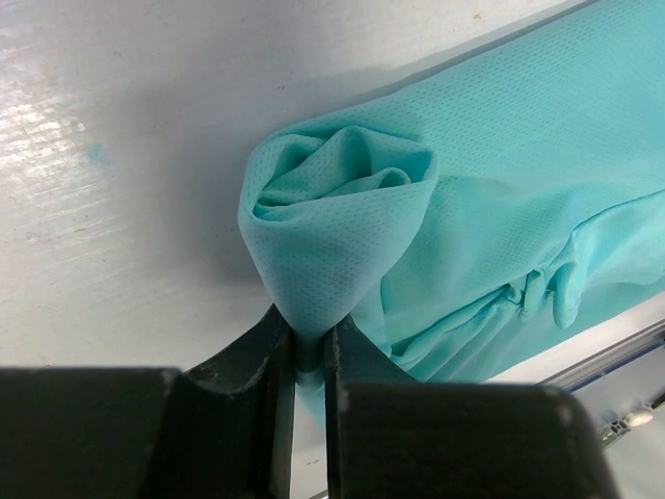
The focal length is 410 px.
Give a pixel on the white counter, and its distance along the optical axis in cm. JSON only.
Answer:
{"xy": [125, 156], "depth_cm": 9.8}

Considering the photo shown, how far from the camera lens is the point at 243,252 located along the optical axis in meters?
0.134

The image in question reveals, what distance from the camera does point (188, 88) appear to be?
0.093 meters

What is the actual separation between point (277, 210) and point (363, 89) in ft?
0.133

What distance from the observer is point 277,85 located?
0.101 m

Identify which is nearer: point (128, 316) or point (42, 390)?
point (42, 390)

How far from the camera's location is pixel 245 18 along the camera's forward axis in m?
0.088

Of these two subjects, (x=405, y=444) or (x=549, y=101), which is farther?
(x=549, y=101)

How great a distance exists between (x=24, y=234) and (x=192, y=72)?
0.060 m

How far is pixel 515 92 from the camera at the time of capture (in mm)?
123

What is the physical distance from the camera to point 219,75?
0.309ft

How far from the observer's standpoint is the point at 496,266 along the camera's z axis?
0.593ft

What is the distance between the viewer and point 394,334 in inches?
7.62

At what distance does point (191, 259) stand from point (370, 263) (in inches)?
2.25

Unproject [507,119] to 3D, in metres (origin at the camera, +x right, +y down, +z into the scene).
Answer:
(0.056, -0.042, 0.128)

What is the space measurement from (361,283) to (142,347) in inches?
3.43

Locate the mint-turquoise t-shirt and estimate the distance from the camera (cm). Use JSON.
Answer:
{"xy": [499, 177], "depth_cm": 14.5}

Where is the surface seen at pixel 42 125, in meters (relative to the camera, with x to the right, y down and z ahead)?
(-0.062, -0.027, 0.087)
